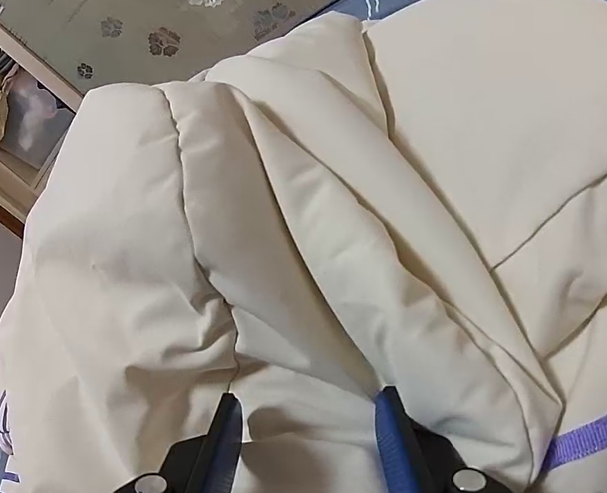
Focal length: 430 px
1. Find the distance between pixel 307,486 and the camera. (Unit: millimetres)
110
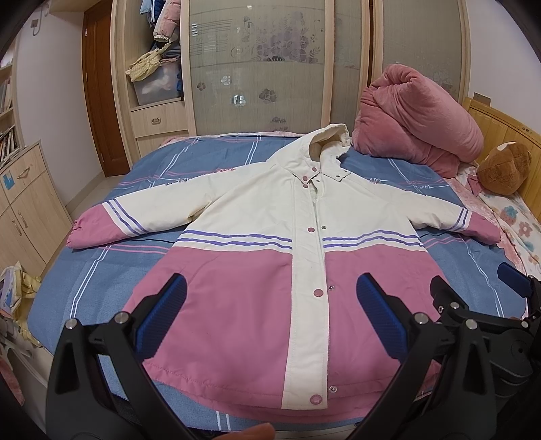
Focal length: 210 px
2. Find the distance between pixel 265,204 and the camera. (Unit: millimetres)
502
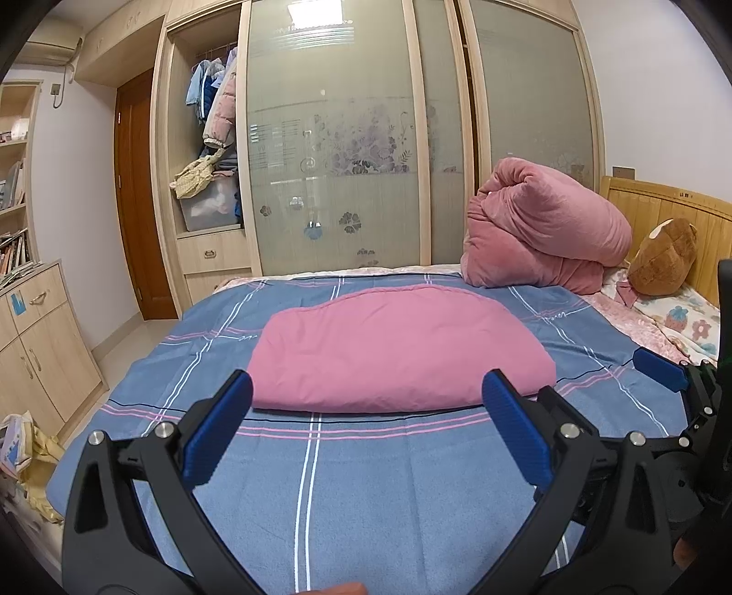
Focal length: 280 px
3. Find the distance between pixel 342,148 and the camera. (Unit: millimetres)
1104
